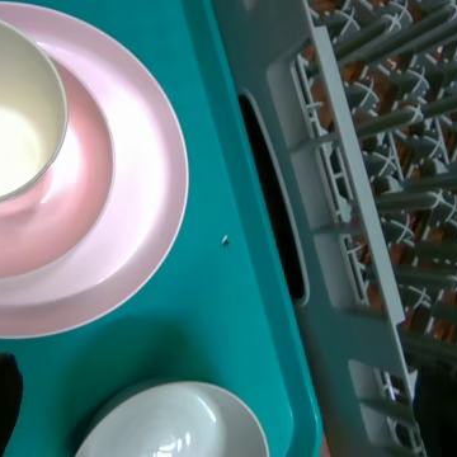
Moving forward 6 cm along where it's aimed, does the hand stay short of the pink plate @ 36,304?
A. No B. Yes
B
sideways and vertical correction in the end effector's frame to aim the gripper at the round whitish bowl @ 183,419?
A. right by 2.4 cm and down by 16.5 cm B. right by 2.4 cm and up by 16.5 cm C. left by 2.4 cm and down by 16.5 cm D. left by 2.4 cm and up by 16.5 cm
C
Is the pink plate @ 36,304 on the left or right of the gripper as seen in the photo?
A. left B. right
A
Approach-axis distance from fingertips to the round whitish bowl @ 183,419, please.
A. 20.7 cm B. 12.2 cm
B
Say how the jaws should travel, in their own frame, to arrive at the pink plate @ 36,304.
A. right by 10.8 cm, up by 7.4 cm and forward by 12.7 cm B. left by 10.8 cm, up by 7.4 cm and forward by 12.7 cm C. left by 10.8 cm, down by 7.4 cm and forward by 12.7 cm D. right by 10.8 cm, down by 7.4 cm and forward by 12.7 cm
C
